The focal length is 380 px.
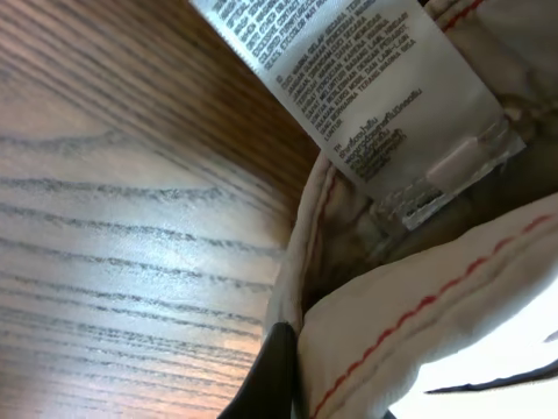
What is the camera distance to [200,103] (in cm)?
10.9

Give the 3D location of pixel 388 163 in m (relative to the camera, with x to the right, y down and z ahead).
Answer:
(0.031, -0.013, 0.105)

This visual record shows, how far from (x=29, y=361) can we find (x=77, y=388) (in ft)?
0.065

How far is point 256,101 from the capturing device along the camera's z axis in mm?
111

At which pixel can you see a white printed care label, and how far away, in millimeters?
[369, 83], 96 millimeters

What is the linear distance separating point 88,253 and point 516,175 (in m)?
0.136

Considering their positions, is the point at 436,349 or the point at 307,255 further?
the point at 307,255

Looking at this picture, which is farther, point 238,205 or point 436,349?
point 238,205

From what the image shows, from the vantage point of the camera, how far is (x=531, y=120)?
105 millimetres

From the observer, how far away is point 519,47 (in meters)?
0.098

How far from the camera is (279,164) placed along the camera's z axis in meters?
0.120

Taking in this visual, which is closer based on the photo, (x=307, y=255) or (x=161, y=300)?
(x=307, y=255)

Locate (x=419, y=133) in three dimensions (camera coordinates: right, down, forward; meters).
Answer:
(0.039, -0.021, 0.102)

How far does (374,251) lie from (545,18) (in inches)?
3.18

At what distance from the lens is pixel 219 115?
0.112 m

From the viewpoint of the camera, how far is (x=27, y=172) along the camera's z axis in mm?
112

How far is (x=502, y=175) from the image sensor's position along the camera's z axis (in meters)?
0.110

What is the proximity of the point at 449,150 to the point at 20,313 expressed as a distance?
14.5cm
